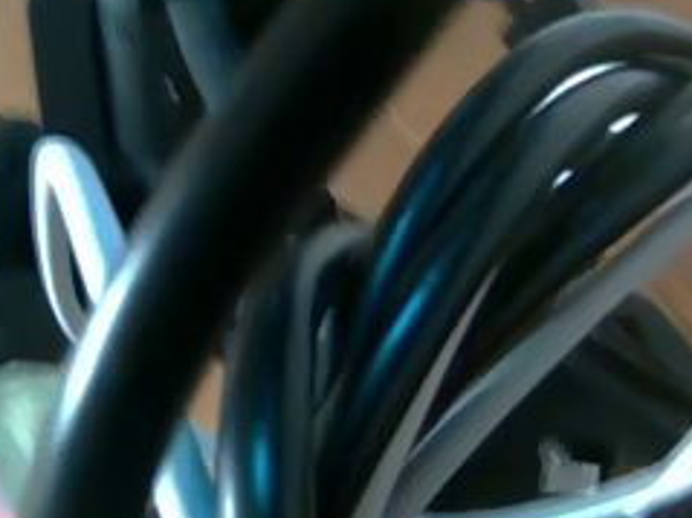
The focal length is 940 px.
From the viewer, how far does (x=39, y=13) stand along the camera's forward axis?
224 mm

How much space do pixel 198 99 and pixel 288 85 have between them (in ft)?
0.567

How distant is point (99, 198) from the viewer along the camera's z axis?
0.240 metres

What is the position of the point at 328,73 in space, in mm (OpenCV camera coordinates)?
(-1, -11, 55)

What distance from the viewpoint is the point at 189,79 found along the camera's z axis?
8.69 inches

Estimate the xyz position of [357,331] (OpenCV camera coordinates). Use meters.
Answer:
(0.001, 0.006, 0.084)

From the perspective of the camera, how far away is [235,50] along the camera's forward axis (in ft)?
0.714

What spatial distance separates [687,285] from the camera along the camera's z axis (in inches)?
18.89

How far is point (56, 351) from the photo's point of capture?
25.6 cm

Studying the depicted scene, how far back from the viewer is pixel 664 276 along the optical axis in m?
0.496

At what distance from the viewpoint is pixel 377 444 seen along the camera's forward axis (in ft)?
0.272

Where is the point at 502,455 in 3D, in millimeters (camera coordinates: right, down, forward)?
(32, 41, 201)

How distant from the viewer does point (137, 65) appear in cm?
22.5
